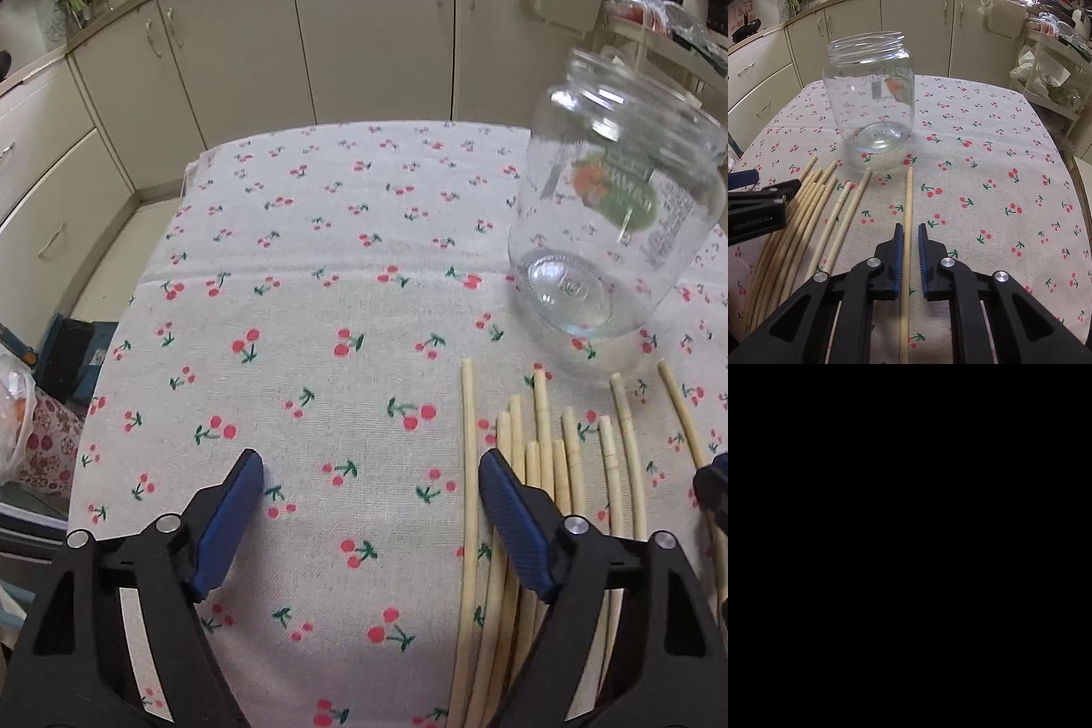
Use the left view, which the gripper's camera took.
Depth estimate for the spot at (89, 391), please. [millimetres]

588mm

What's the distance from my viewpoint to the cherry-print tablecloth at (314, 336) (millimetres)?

153mm

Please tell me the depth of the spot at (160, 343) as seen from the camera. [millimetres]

157mm

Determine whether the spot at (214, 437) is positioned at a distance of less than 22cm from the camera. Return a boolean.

True

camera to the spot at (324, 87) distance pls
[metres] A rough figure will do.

0.69m

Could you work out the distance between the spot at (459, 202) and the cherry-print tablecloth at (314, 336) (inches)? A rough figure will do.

5in

